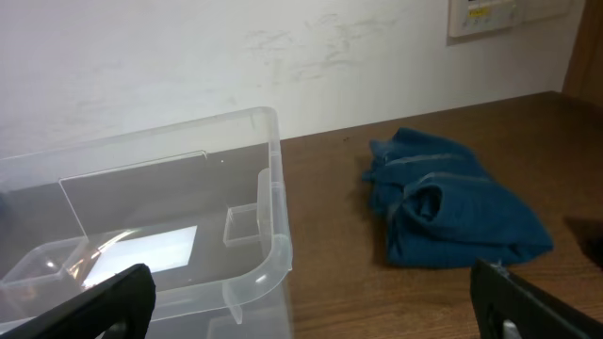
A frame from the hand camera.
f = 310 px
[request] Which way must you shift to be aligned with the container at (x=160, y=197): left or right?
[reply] left
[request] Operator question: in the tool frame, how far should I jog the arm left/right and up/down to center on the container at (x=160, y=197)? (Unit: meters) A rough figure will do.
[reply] left by 0.19, then down by 0.14
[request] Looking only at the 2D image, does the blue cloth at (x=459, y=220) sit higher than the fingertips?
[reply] yes
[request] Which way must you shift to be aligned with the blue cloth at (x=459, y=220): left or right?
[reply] right
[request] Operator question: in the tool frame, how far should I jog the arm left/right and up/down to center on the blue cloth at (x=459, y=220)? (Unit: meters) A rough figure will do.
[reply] right by 0.14, then down by 0.08
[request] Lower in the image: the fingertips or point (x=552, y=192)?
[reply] the fingertips
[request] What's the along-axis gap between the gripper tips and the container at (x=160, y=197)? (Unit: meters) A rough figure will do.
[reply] 0.29
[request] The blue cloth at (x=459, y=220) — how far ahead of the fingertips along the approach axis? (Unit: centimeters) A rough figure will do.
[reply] 15
